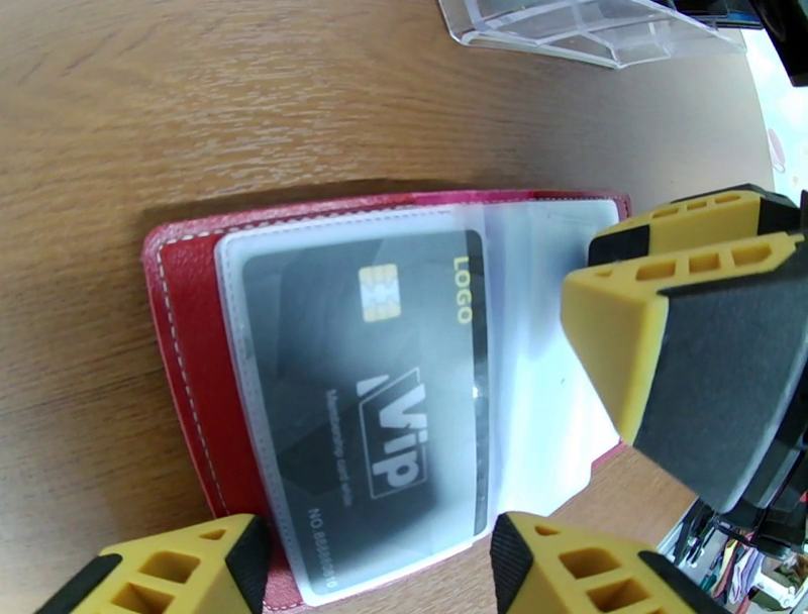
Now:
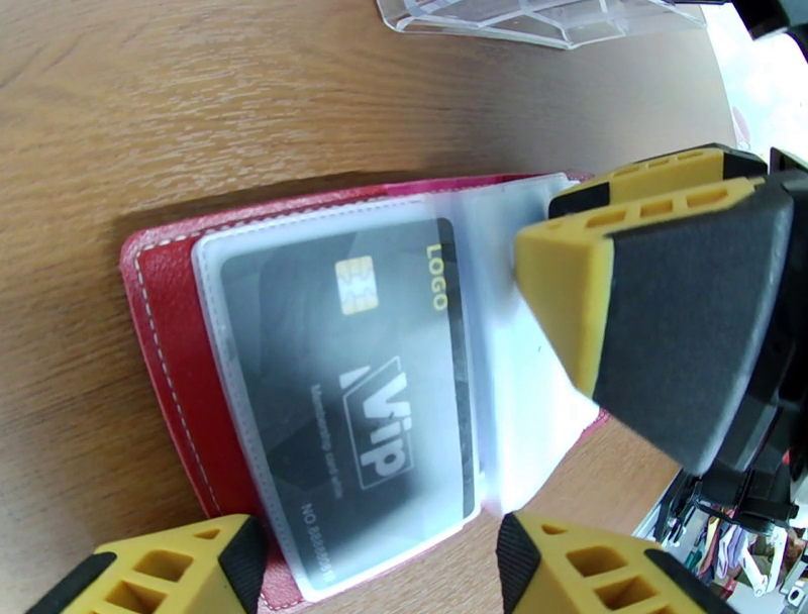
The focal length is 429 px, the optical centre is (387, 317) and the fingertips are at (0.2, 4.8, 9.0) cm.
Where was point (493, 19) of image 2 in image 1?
[551, 37]
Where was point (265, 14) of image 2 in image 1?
[339, 19]
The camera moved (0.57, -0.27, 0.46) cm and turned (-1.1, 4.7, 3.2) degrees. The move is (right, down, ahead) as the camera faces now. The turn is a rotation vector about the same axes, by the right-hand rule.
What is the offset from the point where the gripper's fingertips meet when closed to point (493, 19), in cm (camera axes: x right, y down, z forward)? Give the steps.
Same point in image 1: (551, 37)
Lens distortion: small
Without the rotation = (551, 37) rotated by (1.1, -4.7, -3.2) degrees = (498, 25)
Parallax in y = 25 - 19 = 6 px, too small to triangulate
Depth by eye ≈ 9.5 cm
Right of the camera ≈ 3.0 cm
Down from the camera ≈ -8.5 cm
From the fingertips = (right, down, depth) - fingertips = (3.0, -8.5, 9.5) - (0.2, 4.8, 9.0) = (2.8, -13.3, 0.5) cm
If I closed now, would that point be between the fingertips? no
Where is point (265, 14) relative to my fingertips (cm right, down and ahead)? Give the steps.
Same point in image 1: (339, 19)
Lens distortion: too large to triangulate
Depth by eye ≈ 7.4 cm
Right of the camera ≈ -2.8 cm
Down from the camera ≈ -6.8 cm
From the fingertips = (right, down, depth) - fingertips = (-2.8, -6.8, 7.4) - (0.2, 4.8, 9.0) = (-3.0, -11.6, -1.6) cm
If I closed now, would that point be between the fingertips? no
